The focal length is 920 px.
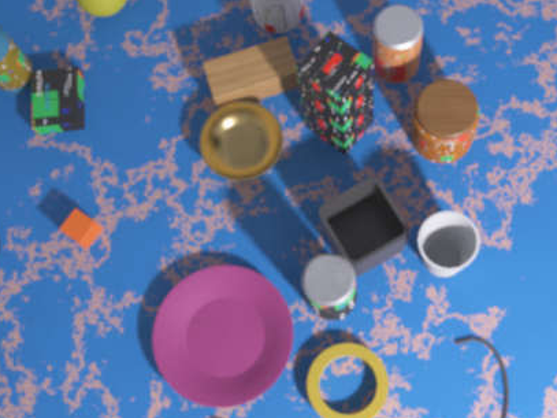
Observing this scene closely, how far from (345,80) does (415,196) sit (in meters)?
0.241

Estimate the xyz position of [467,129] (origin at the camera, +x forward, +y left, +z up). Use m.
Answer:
(1.172, -0.244, 0.102)

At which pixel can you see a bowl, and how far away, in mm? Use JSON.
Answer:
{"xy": [241, 140], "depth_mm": 1307}

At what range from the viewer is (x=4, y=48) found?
126.1 cm

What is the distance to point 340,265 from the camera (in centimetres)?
112.5

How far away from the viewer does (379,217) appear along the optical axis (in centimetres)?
125.9

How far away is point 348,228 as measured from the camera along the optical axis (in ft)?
4.131

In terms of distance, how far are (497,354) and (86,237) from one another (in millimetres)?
571

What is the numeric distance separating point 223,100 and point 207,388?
0.393 m

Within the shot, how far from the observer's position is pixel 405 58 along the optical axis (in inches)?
48.33

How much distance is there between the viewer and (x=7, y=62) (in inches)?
50.52

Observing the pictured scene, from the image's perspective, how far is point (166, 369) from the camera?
121.4 centimetres

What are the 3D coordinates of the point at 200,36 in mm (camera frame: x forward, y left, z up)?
(1361, 115, 255)

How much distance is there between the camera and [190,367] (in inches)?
48.26
